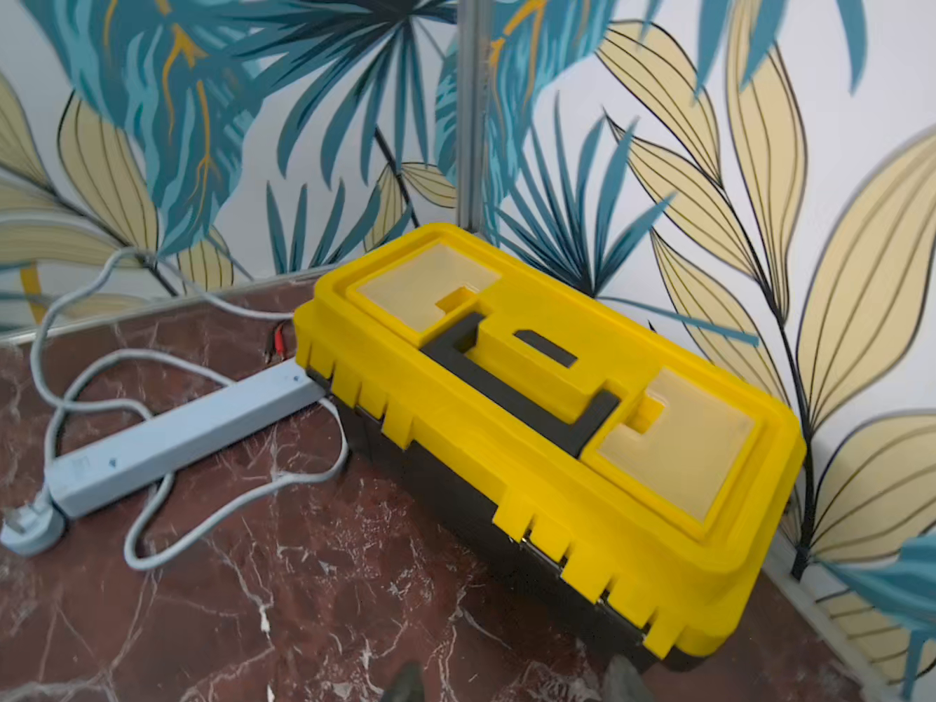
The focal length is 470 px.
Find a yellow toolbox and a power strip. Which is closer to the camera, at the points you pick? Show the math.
Yellow toolbox: pixel (597, 457), depth: about 27.6 cm
Power strip: pixel (115, 466), depth: about 40.5 cm
Depths: 27.6 < 40.5
Answer: yellow toolbox
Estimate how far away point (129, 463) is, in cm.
40.7
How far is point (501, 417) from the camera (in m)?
0.28
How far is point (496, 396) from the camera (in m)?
0.30
